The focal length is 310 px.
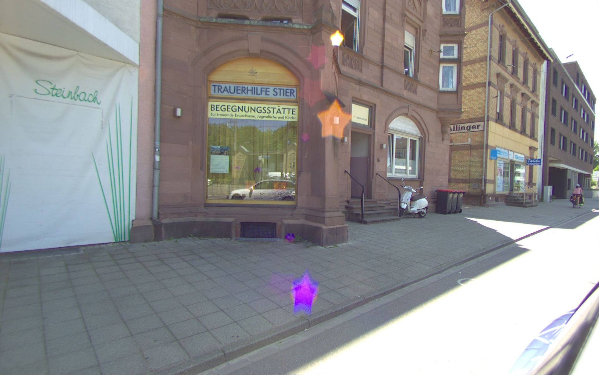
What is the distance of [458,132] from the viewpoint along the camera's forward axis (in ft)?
67.6

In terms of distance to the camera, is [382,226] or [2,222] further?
[382,226]

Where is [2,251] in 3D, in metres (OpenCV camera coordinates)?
(-4.54, 1.00, 4.79)

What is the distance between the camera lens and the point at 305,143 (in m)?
7.01

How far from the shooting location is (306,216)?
22.6 feet

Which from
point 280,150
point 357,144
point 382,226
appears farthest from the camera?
point 357,144

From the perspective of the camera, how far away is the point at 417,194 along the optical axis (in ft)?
38.3

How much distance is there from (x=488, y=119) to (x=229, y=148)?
18354mm

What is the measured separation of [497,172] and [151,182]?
69.6 ft

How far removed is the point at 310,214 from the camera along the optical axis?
22.4 feet

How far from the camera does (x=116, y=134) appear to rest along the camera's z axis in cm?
580

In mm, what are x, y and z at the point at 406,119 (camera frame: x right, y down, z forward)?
(4582, -2543, 12792)

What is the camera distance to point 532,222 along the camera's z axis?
11.9 m

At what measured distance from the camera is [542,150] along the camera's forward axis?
2822cm

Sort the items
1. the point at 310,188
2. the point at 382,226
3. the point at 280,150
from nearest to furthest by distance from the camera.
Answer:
the point at 310,188
the point at 280,150
the point at 382,226

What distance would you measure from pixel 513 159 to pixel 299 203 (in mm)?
22668

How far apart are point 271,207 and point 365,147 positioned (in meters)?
5.63

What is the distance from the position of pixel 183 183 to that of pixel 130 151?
1193 mm

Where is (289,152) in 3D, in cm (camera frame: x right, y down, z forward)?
(-14, -74, 758)

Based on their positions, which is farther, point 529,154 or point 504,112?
point 529,154

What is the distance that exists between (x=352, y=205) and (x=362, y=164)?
2157 millimetres

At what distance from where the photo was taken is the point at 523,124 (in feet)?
78.9
